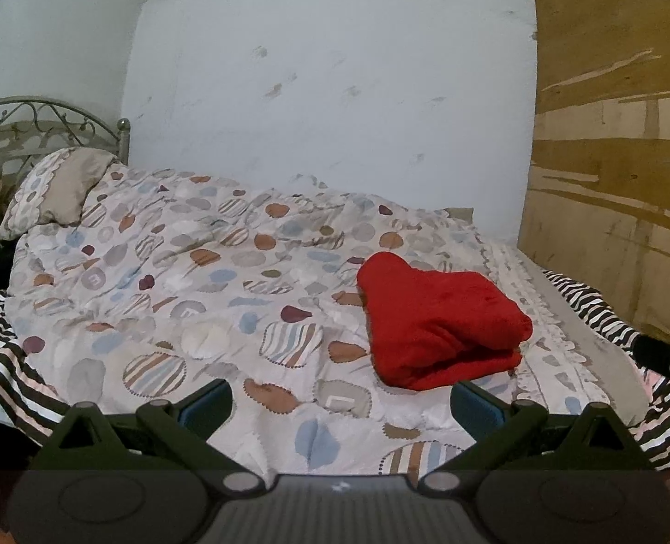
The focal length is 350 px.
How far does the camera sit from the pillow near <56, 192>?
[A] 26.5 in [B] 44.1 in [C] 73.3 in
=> A
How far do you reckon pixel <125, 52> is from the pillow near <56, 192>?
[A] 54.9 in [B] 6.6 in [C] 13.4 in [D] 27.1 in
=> A
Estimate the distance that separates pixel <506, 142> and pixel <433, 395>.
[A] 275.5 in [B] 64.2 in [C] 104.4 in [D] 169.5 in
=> B
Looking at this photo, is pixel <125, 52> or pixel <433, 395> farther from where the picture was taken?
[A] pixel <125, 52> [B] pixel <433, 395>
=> A
